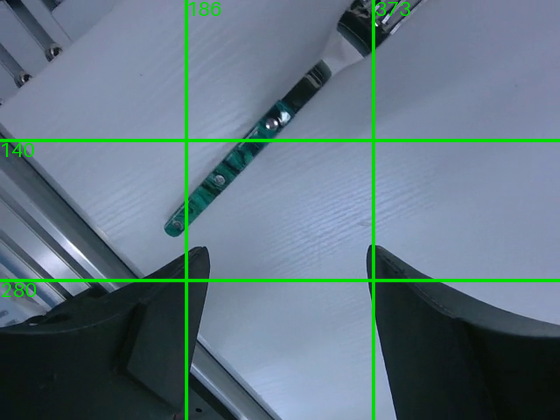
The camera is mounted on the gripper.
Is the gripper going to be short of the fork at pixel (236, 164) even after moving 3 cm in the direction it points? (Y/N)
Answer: Y.
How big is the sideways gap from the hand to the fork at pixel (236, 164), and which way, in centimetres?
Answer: Approximately 2.9 cm left.
